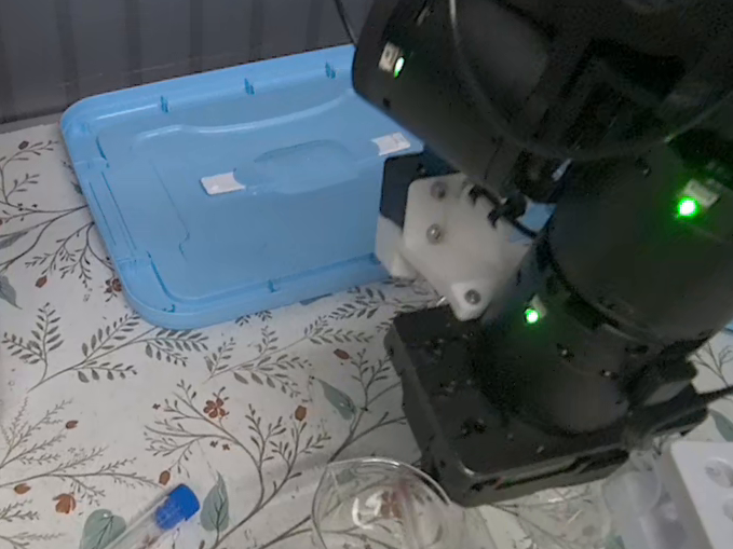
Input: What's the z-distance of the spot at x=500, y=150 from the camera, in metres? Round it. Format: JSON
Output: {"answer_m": 0.23}
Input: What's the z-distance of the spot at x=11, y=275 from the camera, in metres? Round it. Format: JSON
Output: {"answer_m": 0.44}
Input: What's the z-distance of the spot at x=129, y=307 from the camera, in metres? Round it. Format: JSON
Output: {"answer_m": 0.44}
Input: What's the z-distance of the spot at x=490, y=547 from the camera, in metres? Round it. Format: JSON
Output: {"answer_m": 0.37}
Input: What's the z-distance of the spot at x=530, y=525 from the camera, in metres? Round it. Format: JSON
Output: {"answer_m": 0.38}
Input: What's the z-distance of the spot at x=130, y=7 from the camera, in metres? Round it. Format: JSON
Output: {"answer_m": 0.60}
